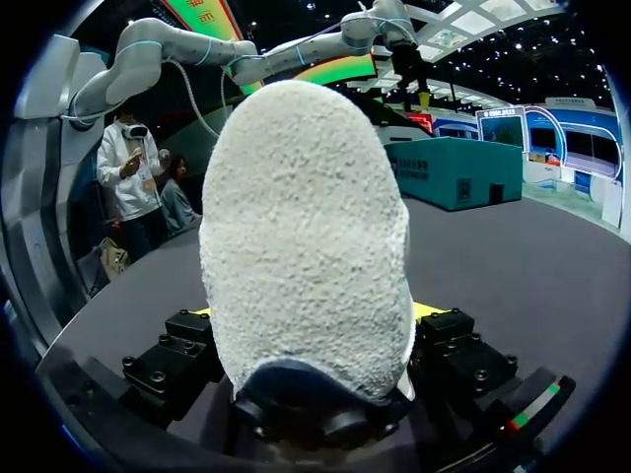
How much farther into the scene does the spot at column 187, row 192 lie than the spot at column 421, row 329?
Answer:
2.24 m
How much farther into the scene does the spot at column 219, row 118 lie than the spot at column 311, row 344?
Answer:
2.14 m
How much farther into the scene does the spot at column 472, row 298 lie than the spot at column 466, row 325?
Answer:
0.07 m
